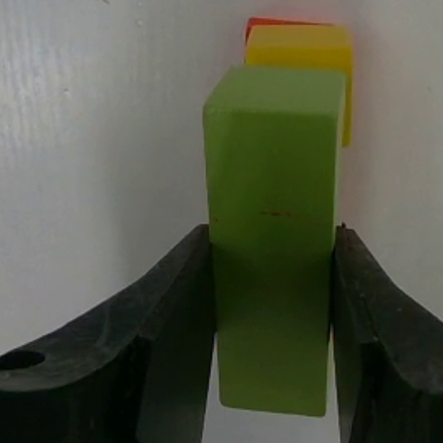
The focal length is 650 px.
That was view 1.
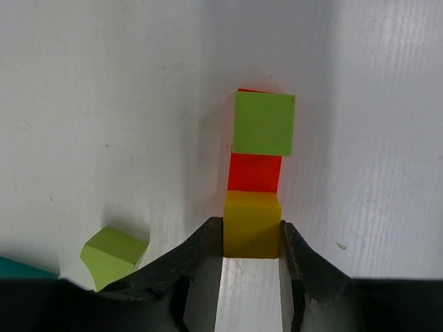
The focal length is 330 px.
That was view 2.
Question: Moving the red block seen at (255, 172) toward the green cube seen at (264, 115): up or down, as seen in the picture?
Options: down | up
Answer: up

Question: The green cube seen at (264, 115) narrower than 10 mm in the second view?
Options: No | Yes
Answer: No

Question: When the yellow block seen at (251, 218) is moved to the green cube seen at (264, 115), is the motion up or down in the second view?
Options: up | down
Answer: up

